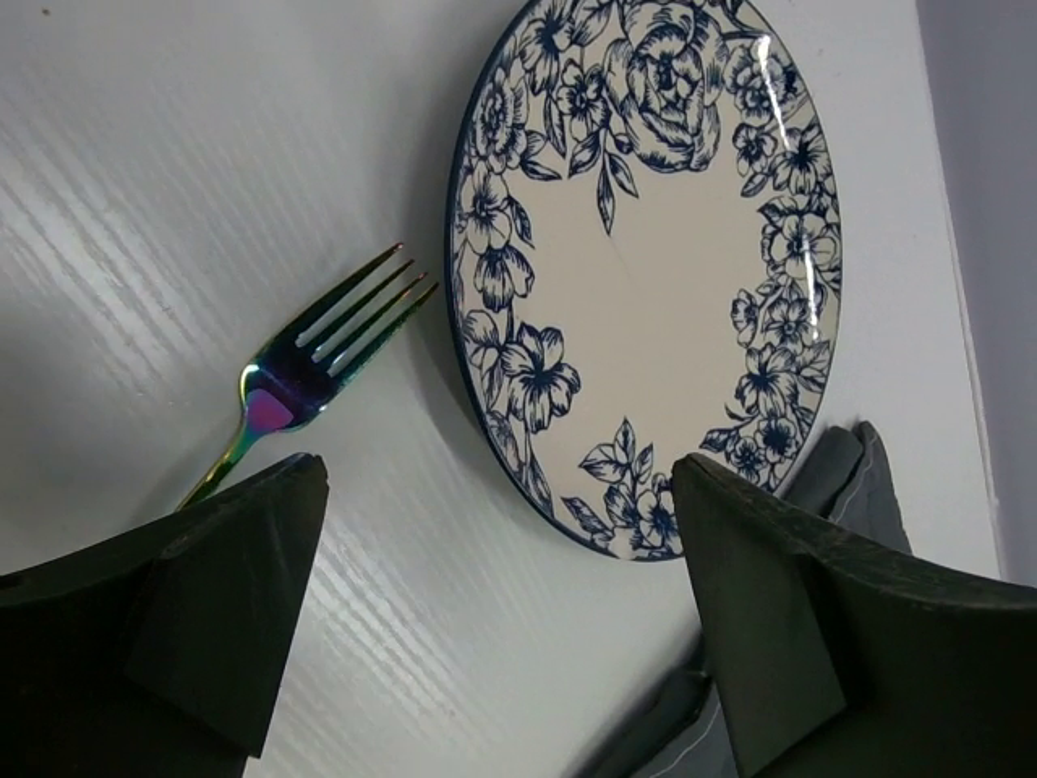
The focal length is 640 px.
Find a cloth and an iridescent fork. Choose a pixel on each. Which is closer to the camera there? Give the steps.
Cloth: pixel (844, 482), depth ~ 33.5 cm
Iridescent fork: pixel (300, 371), depth ~ 16.7 cm
Depths: 16.7 < 33.5
Answer: iridescent fork
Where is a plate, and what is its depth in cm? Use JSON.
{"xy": [645, 234], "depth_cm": 23.9}
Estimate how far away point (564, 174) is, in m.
0.21
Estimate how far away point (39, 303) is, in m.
0.13
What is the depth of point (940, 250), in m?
0.43
